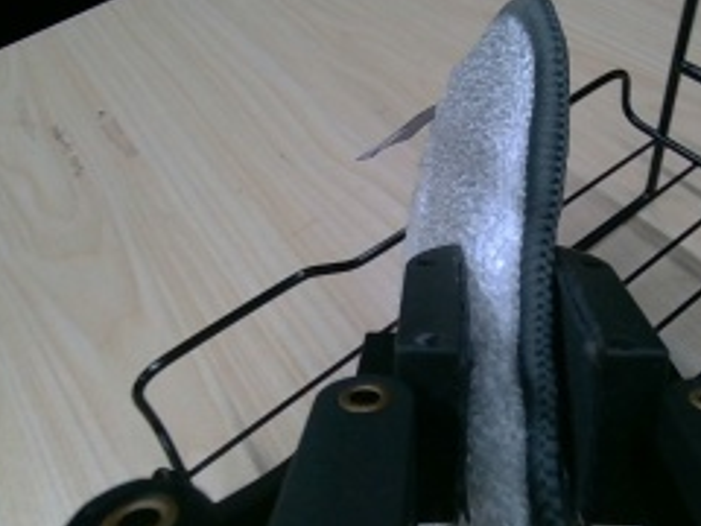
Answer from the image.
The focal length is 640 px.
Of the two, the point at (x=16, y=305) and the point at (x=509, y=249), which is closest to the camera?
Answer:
the point at (x=509, y=249)
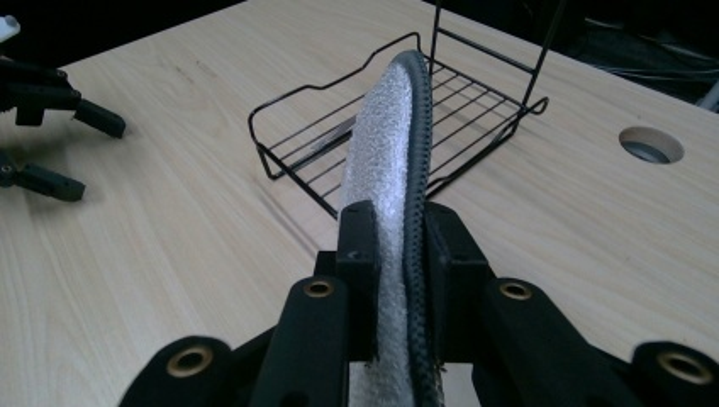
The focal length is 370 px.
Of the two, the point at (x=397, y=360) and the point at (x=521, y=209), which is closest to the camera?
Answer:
the point at (x=397, y=360)
